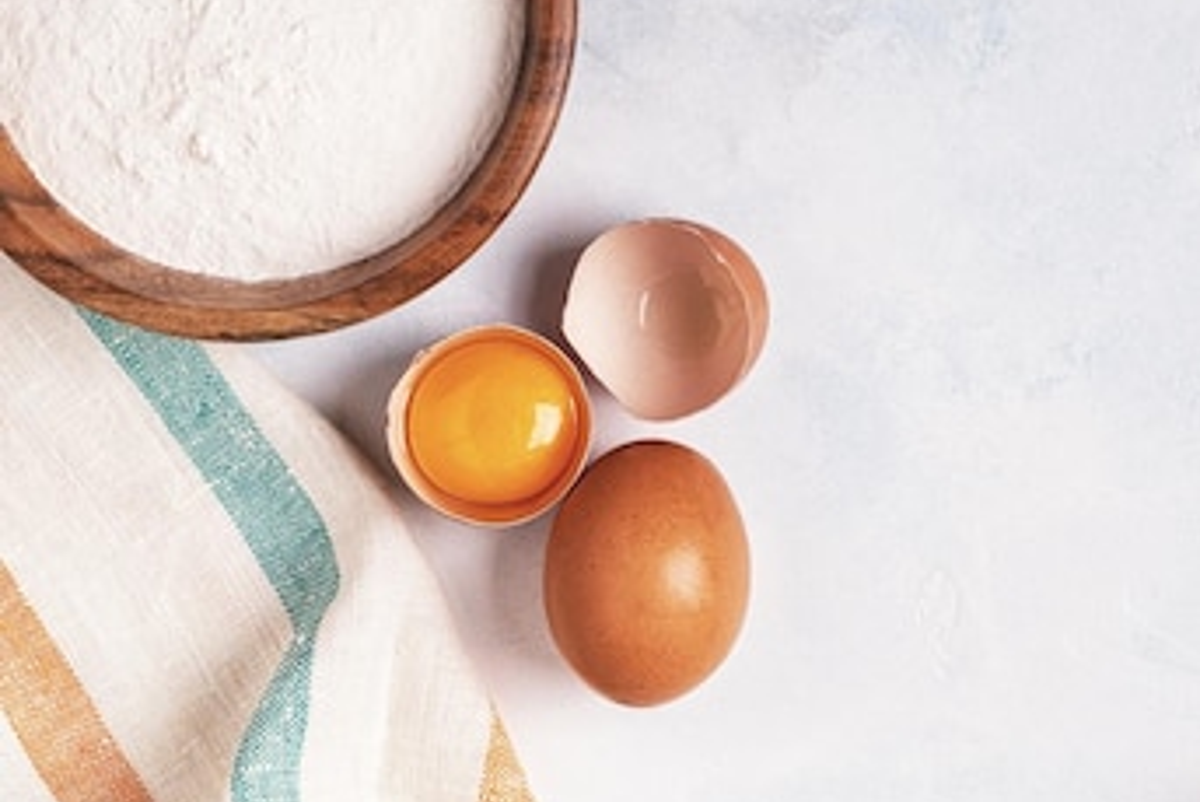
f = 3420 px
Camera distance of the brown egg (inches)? 28.5 in
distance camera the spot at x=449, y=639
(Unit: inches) 29.8 in
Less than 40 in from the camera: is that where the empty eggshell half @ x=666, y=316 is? yep
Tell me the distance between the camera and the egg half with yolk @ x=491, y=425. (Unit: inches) 28.9 in
